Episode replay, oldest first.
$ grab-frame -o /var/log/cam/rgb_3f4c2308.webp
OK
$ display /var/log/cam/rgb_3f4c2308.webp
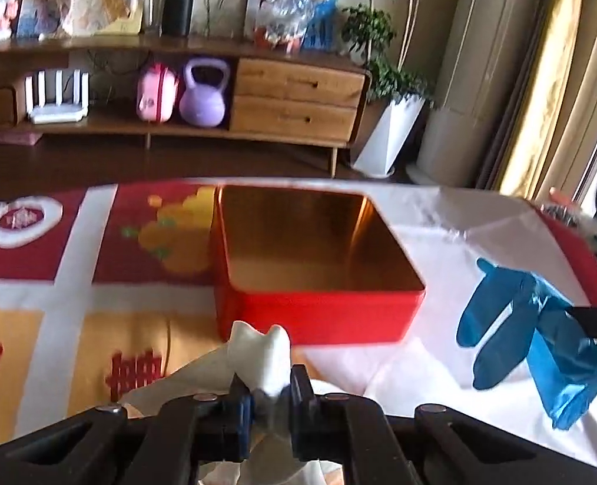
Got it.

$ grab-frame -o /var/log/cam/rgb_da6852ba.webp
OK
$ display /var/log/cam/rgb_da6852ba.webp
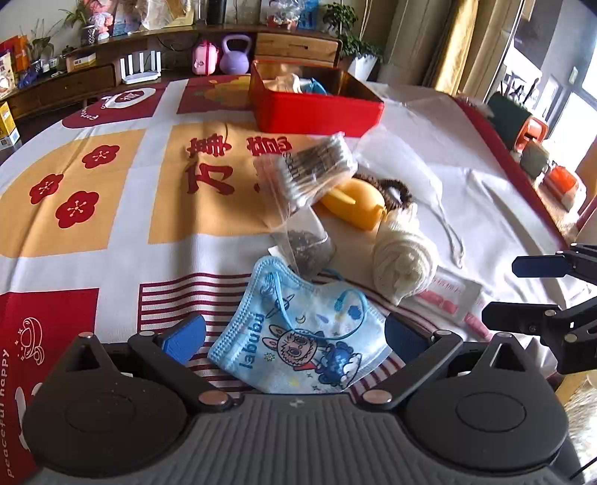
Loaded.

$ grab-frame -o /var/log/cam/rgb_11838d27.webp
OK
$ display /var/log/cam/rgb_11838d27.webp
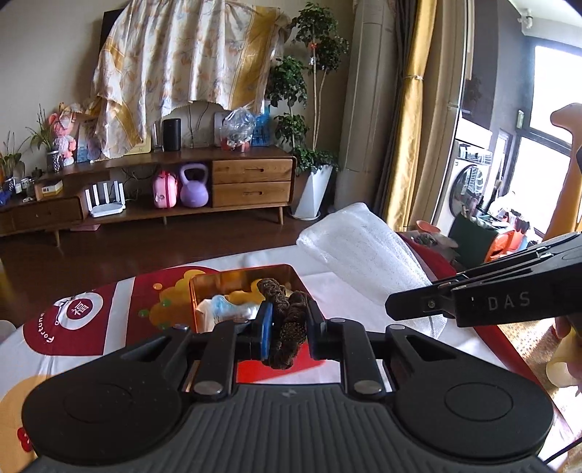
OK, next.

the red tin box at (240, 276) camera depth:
1.5 feet.
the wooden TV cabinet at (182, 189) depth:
5.0 feet.
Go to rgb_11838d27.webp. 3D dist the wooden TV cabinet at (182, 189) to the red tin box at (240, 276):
4.1 feet.
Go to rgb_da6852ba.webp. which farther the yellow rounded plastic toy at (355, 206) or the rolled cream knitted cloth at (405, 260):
The yellow rounded plastic toy.
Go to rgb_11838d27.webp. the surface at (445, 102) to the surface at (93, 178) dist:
7.5 feet.
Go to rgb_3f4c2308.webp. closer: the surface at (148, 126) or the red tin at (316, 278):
The red tin at (316, 278).
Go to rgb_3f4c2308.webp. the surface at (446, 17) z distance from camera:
5.6 feet.
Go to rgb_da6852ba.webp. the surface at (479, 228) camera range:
1.0 feet.
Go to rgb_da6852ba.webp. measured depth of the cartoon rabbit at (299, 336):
0.6 feet.
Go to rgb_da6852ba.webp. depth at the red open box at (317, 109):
1.1 feet.
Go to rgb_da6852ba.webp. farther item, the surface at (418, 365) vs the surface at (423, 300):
The surface at (423, 300).
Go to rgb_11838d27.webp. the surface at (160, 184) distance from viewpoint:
4.7 feet.
